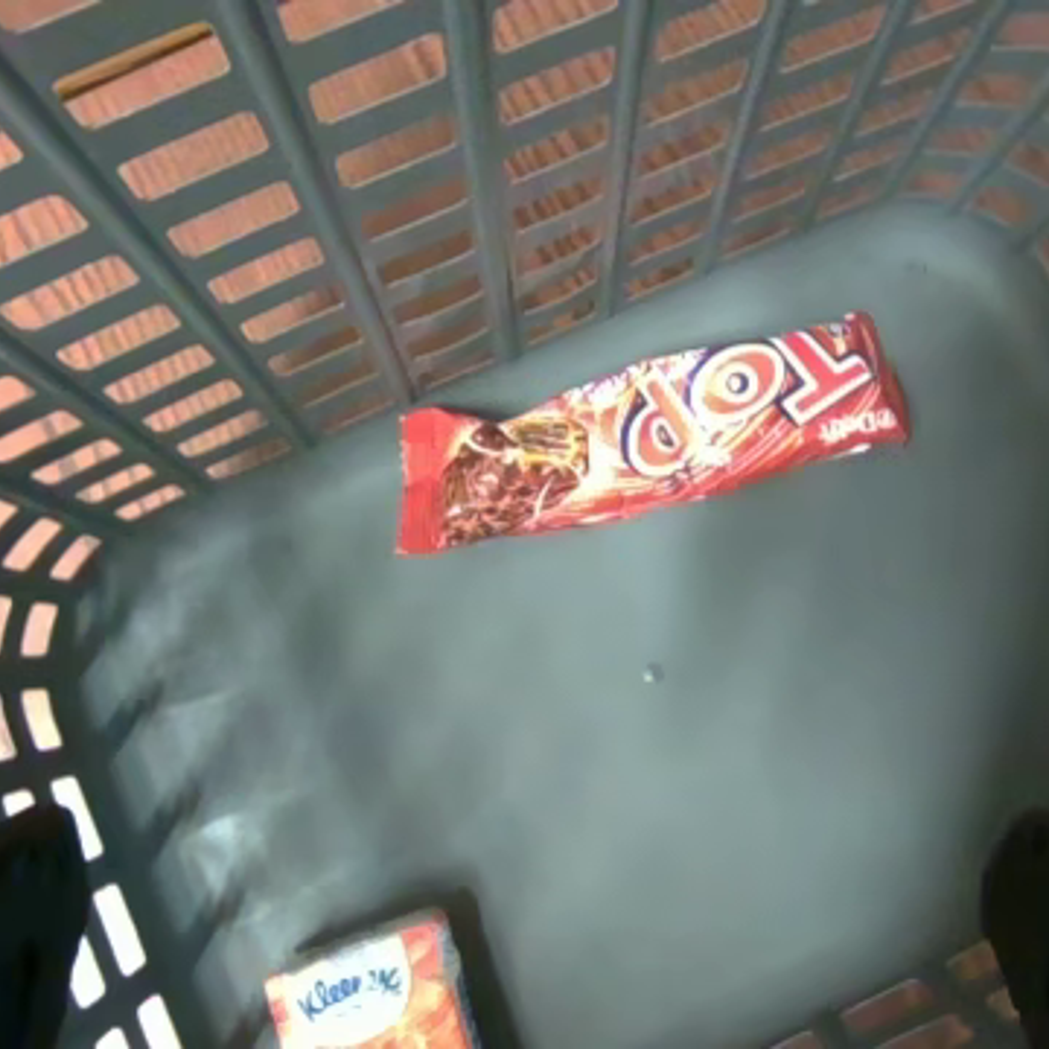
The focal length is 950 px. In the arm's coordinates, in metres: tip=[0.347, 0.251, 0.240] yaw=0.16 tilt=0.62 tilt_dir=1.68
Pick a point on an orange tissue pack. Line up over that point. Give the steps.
Orange tissue pack: pixel (371, 995)
Spot straight below the gripper: (500, 735)
Gap right in the picture ≈ -0.037 m
Gap up in the picture ≈ -0.073 m
Picture right, in the arm's axes = (cos(yaw), sin(yaw)) = (cos(0.16), sin(0.16)) = (0.987, 0.159)
Picture up, in the arm's axes = (-sin(yaw), cos(yaw)) = (-0.159, 0.987)
Move = gap right × picture right + gap up × picture up = -0.037 × (0.987, 0.159) + (-0.073) × (-0.159, 0.987) = (-0.025, -0.078) m
New position = tip + move = (0.347, 0.251) + (-0.025, -0.078) = (0.322, 0.173) m
Distance to move = √((-0.025)² + (-0.078)²) = 0.082 m
Already lined up (within 0.02 m)? 0.082 ≥ 0.02, so no
